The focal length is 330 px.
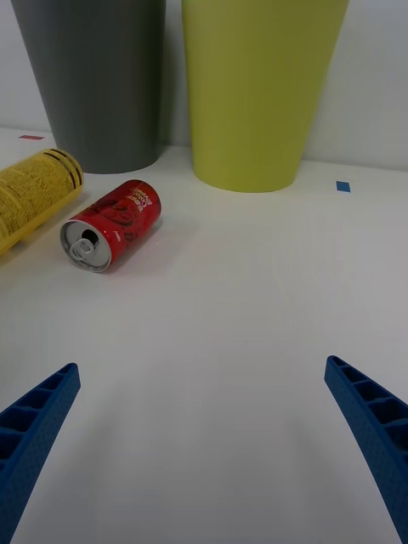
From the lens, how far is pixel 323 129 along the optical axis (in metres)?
0.550

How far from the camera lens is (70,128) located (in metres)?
0.460

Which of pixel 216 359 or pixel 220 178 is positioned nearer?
pixel 216 359

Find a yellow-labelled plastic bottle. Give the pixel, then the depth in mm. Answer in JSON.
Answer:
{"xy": [32, 203], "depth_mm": 327}

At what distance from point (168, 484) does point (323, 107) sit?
1.833ft

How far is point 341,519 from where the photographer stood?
0.161 m

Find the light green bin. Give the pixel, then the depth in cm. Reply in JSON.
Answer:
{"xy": [259, 88], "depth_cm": 37.2}

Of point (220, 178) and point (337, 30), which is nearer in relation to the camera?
point (337, 30)

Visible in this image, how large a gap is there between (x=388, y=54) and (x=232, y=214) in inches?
13.31

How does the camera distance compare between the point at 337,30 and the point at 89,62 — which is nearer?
the point at 337,30

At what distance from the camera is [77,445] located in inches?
7.23

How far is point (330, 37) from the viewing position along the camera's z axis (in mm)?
362

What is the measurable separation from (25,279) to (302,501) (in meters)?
0.269

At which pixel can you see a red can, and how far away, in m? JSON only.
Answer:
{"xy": [111, 224], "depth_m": 0.290}

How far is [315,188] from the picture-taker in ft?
1.598

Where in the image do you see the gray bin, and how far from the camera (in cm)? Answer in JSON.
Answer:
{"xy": [93, 82], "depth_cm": 41.7}

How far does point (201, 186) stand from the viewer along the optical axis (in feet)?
1.558

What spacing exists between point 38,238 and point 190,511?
0.973 ft

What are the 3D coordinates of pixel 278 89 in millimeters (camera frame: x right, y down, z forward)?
(85, -207, 374)

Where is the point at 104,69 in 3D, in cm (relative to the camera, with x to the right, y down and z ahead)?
(-12.2, -25.3, 41.0)

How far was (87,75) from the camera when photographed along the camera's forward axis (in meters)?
0.411
